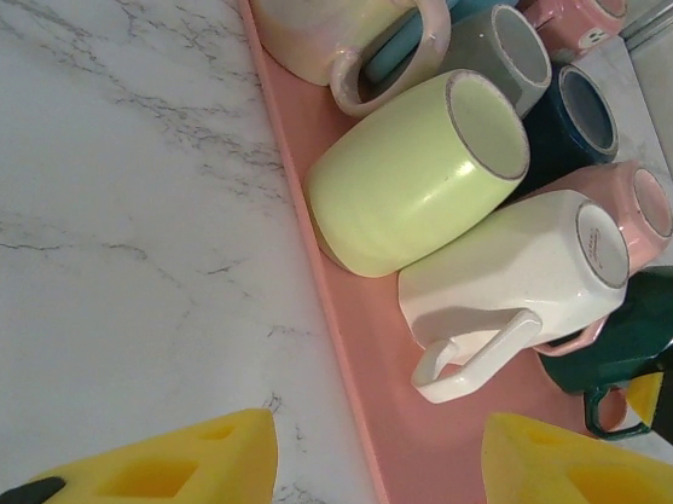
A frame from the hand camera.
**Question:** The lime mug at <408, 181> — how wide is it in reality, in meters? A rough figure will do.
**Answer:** roughly 0.07 meters

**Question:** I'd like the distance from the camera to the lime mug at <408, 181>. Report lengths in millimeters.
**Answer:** roughly 215 millimeters

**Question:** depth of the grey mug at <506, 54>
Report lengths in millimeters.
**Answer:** roughly 246 millimeters

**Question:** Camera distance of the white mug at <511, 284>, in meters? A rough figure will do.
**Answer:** roughly 0.23 meters

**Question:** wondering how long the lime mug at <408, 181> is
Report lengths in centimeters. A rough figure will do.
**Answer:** roughly 12 centimeters

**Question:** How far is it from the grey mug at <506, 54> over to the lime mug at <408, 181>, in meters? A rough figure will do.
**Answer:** roughly 0.10 meters

